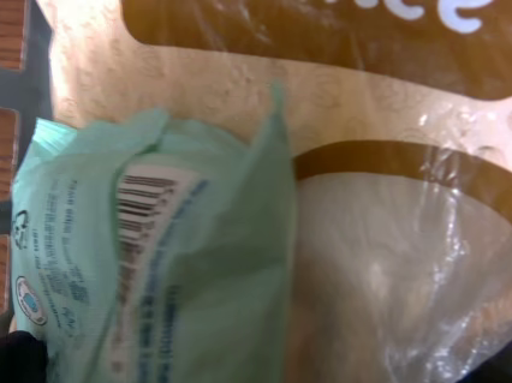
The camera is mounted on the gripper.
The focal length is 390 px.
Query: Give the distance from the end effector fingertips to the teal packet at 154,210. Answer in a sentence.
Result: Measured from the fingertips, the teal packet at 154,210 is 1.8 in away.
